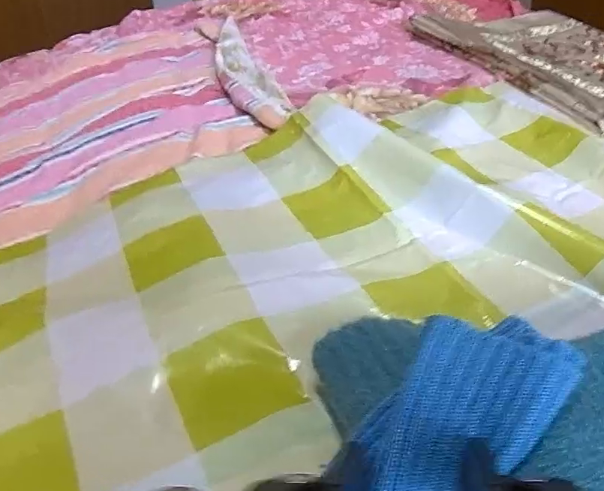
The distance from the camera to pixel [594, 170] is 377 millimetres.
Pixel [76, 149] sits 507 millimetres from the camera.
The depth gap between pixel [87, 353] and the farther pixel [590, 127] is 171 millimetres.
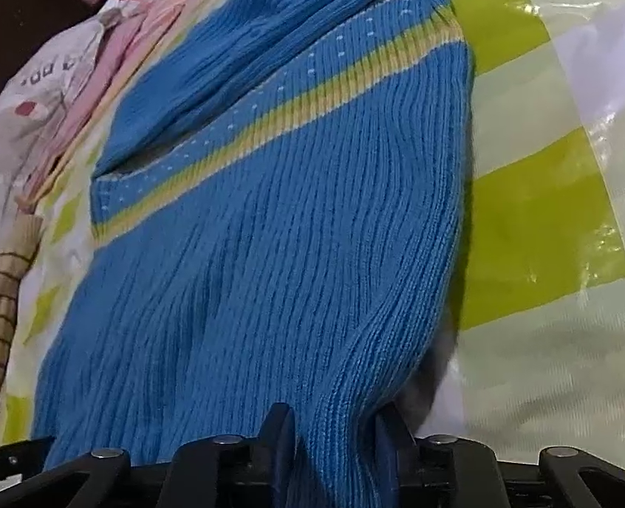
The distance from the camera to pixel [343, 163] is 226 millimetres.
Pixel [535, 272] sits 148 millimetres from the camera.
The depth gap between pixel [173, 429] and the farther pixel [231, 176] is 69 millimetres.
